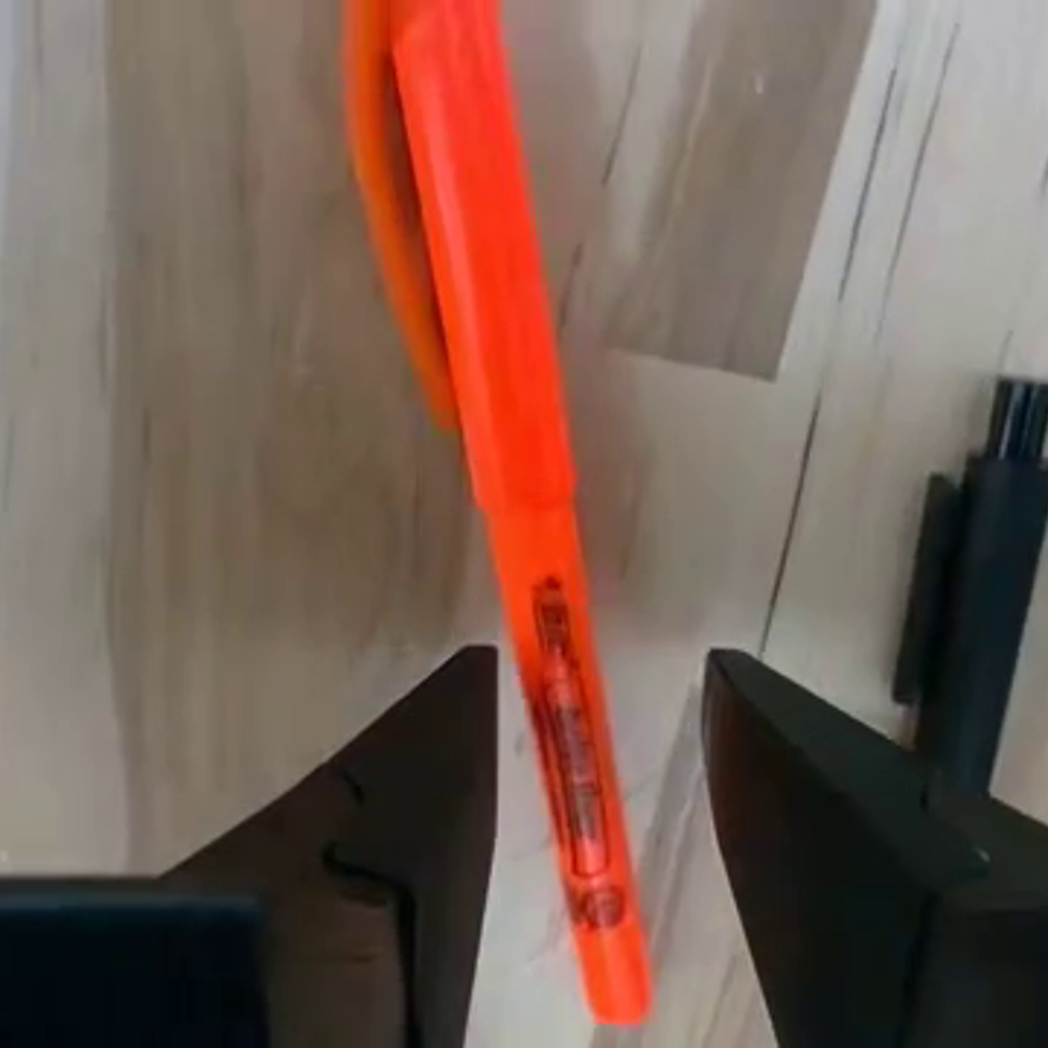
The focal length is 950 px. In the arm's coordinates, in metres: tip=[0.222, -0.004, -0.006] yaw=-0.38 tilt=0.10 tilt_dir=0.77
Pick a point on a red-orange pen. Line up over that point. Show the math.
Red-orange pen: pixel (522, 525)
Where the gripper would land: (617, 696)
Error right in the picture ≈ -0.011 m
Error up in the picture ≈ 0.022 m
Picture right, in the arm's axes = (cos(yaw), sin(yaw)) = (cos(-0.38), sin(-0.38)) = (0.929, -0.371)
Picture up, in the arm's axes = (-sin(yaw), cos(yaw)) = (0.371, 0.929)
Move = error right × picture right + error up × picture up = -0.011 × (0.929, -0.371) + 0.022 × (0.371, 0.929) = (-0.002, 0.025) m
Goal = tip + move = (0.222, -0.004) + (-0.002, 0.025) = (0.220, 0.021) m
Distance to move = √((-0.002)² + 0.025²) = 0.025 m
Already lined up (within 0.02 m)? 0.025 ≥ 0.02, so no
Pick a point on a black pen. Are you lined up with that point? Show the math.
Black pen: pixel (985, 583)
Where the gripper would land: (617, 696)
Error right in the picture ≈ 0.044 m
Error up in the picture ≈ 0.011 m
Picture right, in the arm's axes = (cos(yaw), sin(yaw)) = (cos(-0.38), sin(-0.38)) = (0.929, -0.371)
Picture up, in the arm's axes = (-sin(yaw), cos(yaw)) = (0.371, 0.929)
Move = error right × picture right + error up × picture up = 0.044 × (0.929, -0.371) + 0.011 × (0.371, 0.929) = (0.045, -0.006) m
Goal = tip + move = (0.222, -0.004) + (0.045, -0.006) = (0.267, -0.010) m
Distance to move = √(0.045² + (-0.006)²) = 0.045 m
Lined up (within 0.02 m)? 0.045 ≥ 0.02, so no
